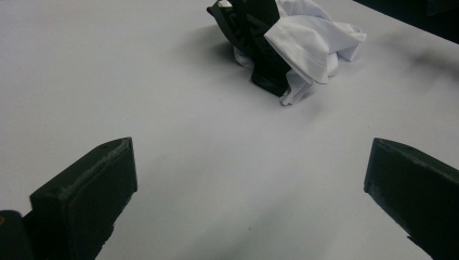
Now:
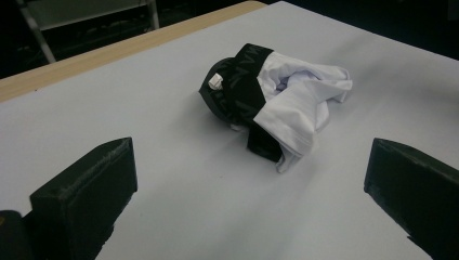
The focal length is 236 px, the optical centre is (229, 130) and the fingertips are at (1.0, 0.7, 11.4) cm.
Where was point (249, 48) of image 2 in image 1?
out of view
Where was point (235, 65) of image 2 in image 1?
out of view
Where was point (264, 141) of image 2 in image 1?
[270, 69]
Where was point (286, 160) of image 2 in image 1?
[291, 92]
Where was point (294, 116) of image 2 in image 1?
[309, 35]
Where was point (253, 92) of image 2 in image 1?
[267, 4]
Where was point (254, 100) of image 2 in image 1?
[268, 14]
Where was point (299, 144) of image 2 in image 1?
[311, 66]
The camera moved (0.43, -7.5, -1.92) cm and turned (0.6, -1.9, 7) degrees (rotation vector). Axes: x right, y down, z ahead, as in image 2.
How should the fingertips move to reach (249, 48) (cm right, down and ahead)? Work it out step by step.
Match in image 1: out of view, so can't triangulate
Estimated depth ≈ 29.9 cm
Right of the camera = (x - centre x) × depth / focal length = (249 - 229) × 29.9 / 236 = 2.5 cm
Down from the camera = (y - centre y) × depth / focal length = (48 - 130) × 29.9 / 236 = -10.4 cm
Offset = (right, down, depth) - fingertips = (2.5, -10.4, 29.9) - (1.0, 0.7, 11.4) = (1.5, -11.1, 18.5) cm
Between the fingers? no
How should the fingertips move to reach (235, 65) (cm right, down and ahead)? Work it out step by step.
Match in image 1: out of view, so can't triangulate
Estimated depth ≈ 28.1 cm
Right of the camera = (x - centre x) × depth / focal length = (235 - 229) × 28.1 / 236 = 0.7 cm
Down from the camera = (y - centre y) × depth / focal length = (65 - 130) × 28.1 / 236 = -7.7 cm
Offset = (right, down, depth) - fingertips = (0.7, -7.7, 28.1) - (1.0, 0.7, 11.4) = (-0.3, -8.4, 16.7) cm
Between the fingers? no
